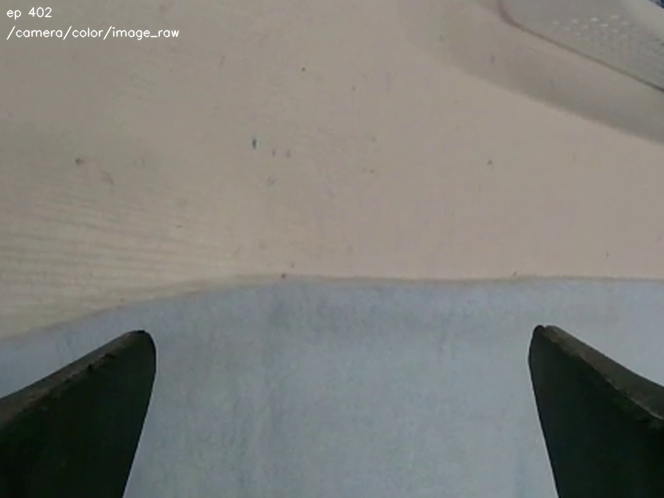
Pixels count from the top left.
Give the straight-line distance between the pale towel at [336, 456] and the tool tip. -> about 18.1cm
